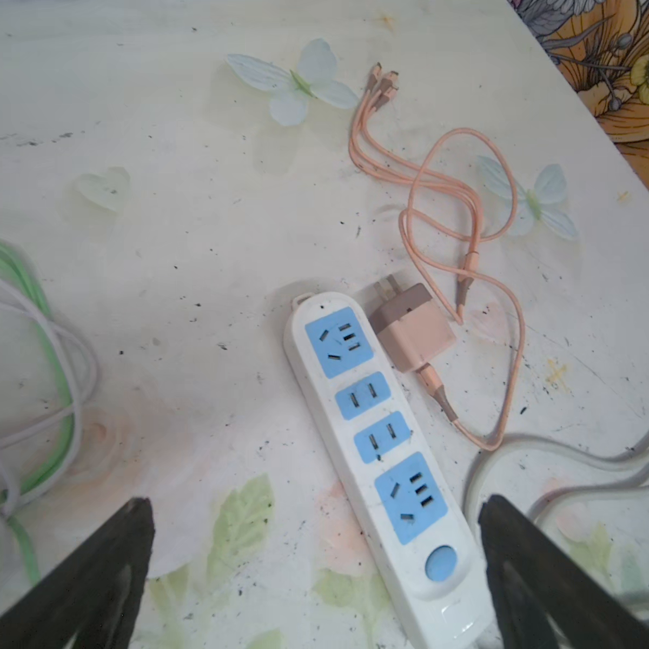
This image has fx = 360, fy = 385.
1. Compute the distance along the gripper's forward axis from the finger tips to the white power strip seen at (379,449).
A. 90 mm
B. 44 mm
A
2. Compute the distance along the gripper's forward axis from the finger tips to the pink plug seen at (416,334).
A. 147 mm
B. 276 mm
A
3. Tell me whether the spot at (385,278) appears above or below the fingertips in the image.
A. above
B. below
A
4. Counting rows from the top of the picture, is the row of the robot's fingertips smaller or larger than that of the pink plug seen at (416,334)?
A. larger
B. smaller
A
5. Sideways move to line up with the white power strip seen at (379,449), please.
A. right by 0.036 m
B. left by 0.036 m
A
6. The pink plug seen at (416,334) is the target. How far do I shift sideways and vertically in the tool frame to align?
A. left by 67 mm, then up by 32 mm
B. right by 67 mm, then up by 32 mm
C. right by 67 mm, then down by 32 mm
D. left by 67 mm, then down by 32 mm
C
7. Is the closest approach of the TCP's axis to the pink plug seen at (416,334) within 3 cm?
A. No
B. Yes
A
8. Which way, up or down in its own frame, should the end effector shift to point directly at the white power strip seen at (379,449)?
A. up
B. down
B
